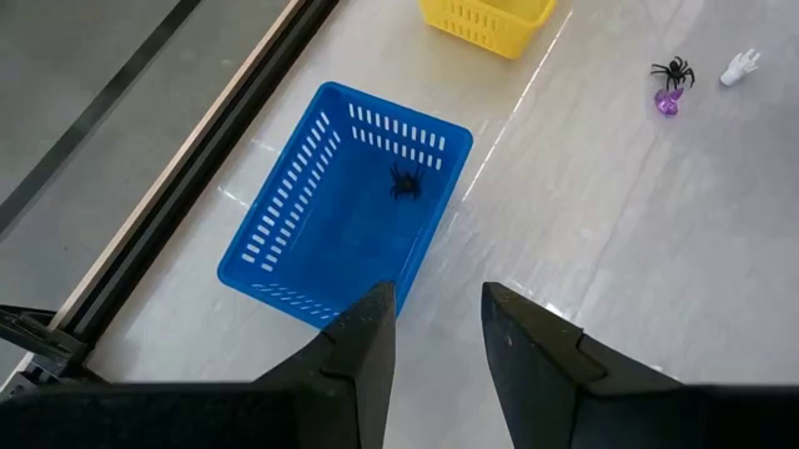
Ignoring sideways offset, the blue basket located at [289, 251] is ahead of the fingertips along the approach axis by 18.1 centimeters.
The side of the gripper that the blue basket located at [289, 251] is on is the left.
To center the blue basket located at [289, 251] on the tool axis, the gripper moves 9.6 centimeters to the left and 6.3 centimeters down.
